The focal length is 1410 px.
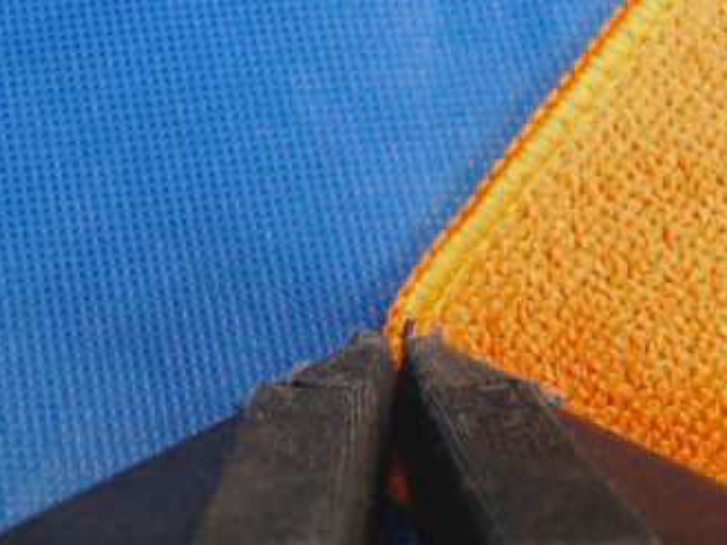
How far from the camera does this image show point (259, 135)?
16.7 cm

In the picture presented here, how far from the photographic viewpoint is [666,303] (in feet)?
0.56

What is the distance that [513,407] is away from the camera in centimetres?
11.8

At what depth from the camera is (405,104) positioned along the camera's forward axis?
0.554ft

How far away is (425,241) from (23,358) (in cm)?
4.9

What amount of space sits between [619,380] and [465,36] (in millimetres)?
45

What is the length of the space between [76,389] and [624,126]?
2.94 inches

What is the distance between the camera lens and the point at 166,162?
16.6cm

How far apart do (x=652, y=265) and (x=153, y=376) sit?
0.203 feet

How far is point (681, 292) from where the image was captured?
17.1cm

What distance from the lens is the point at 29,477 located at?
0.15 m

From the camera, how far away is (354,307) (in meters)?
0.16

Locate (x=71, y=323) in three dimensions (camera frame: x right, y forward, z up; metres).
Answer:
(-0.033, 0.158, -0.006)

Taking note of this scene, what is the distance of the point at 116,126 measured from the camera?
168 mm

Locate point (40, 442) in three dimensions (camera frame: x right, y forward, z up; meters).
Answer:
(-0.035, 0.152, -0.018)

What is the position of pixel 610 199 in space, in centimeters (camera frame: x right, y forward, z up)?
(3.0, 17.4, 0.9)
